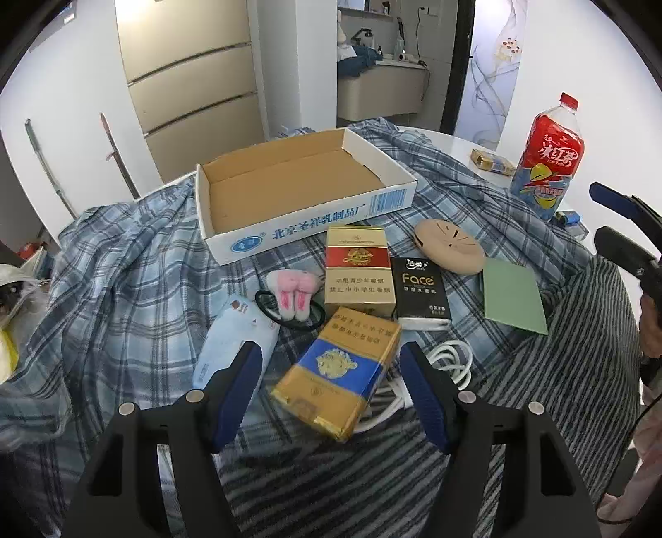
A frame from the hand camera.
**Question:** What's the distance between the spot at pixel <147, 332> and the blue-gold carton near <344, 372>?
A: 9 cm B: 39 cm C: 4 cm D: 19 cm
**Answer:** D: 19 cm

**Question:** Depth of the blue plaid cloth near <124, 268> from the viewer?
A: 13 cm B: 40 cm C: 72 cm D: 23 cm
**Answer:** D: 23 cm

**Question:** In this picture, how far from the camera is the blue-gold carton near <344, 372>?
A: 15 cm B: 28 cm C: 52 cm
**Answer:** A: 15 cm

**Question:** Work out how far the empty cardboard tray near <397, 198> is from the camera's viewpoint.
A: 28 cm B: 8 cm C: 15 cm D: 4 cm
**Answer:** A: 28 cm

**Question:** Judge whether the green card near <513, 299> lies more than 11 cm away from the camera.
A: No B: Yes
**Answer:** B: Yes

